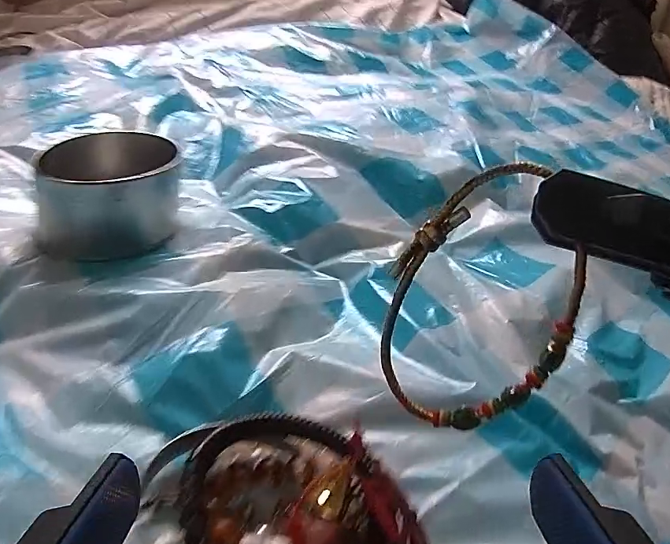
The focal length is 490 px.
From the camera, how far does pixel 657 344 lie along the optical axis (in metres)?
0.266

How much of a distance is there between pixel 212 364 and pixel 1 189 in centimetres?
22.2

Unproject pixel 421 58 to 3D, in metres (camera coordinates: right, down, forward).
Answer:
(0.150, -0.377, 0.787)

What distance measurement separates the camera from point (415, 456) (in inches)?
7.25

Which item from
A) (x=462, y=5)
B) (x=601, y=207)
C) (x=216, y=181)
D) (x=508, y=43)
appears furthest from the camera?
(x=462, y=5)

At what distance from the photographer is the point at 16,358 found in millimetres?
191

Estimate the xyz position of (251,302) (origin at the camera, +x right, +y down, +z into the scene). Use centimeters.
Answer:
(-4.2, 1.5, 24.4)

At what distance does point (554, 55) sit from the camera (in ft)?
2.654

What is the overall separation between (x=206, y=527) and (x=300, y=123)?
0.390m

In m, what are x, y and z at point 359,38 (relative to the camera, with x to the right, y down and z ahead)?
(0.040, -0.386, 0.733)

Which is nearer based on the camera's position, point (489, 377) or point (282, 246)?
point (489, 377)

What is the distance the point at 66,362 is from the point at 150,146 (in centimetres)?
17.6

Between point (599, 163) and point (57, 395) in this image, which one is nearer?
point (57, 395)

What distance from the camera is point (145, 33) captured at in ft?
2.192

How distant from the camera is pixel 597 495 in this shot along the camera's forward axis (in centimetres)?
17.9

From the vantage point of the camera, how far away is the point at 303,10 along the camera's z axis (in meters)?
0.793

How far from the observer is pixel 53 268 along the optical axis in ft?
0.784

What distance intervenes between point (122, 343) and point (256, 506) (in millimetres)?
99

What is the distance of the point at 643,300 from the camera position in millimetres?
306

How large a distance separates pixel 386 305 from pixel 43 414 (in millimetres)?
180

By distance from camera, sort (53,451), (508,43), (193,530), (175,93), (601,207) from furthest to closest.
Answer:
1. (508,43)
2. (175,93)
3. (53,451)
4. (193,530)
5. (601,207)

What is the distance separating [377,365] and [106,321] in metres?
0.132

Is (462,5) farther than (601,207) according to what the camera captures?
Yes
